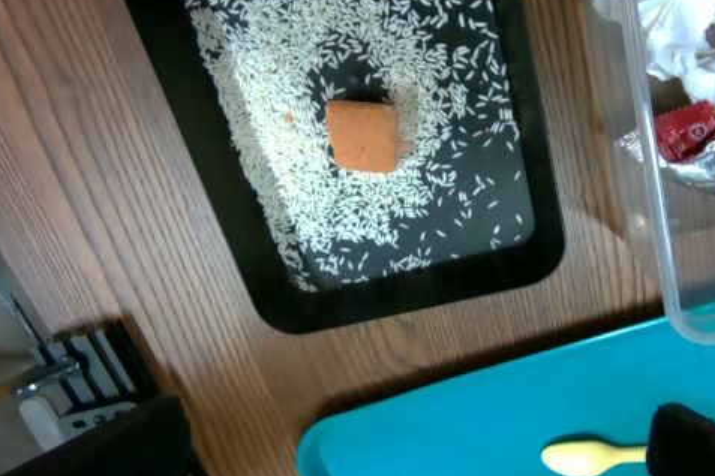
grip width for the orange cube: 3.7 centimeters
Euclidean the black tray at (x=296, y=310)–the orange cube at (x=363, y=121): 13.0 centimeters
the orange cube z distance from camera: 26.4 centimeters
